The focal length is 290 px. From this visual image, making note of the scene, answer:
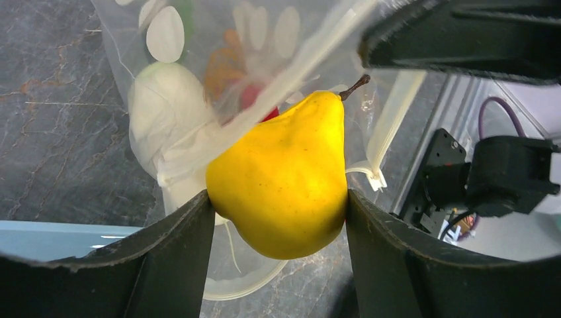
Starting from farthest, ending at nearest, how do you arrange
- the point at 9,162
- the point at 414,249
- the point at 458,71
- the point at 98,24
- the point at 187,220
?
1. the point at 98,24
2. the point at 9,162
3. the point at 458,71
4. the point at 187,220
5. the point at 414,249

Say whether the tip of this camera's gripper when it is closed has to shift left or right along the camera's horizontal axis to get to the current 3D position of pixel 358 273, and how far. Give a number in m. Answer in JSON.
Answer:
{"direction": "right", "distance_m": 0.032}

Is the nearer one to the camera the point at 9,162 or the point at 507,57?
the point at 507,57

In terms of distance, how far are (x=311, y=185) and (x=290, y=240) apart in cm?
2.5

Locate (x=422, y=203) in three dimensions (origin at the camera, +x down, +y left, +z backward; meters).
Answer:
(0.063, -0.199, -0.413)

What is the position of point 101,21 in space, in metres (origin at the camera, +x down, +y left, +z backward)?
(-0.139, 0.184, -0.284)

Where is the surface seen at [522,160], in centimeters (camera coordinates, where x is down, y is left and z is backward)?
(0.1, -25.5, -30.3)

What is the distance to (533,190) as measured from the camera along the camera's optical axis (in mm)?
288

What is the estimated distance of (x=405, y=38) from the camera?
0.11 meters

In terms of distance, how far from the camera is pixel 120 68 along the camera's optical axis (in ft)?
0.94

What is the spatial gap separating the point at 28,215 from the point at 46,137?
6.9cm

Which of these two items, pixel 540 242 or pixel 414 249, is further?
pixel 540 242

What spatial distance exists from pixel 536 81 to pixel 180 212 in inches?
6.00

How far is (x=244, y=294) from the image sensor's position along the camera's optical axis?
300 millimetres

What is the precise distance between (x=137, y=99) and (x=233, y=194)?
8.05 inches

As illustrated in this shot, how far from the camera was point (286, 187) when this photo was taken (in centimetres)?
11.7

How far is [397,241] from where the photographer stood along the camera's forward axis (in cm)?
8.2

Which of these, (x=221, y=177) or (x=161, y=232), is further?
(x=221, y=177)

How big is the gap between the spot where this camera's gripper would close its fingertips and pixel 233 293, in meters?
0.20

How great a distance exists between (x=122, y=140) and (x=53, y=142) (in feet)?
0.18

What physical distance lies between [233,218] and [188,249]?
0.094ft

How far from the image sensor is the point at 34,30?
0.26m

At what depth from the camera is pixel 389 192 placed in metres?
0.40

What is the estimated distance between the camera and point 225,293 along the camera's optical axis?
0.957ft

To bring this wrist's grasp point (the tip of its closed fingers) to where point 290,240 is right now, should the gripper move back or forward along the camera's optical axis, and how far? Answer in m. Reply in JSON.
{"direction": "back", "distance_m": 0.029}

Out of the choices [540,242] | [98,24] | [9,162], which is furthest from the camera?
[540,242]

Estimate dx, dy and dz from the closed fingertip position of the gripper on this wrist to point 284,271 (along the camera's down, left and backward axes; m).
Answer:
(0.107, -0.001, -0.172)
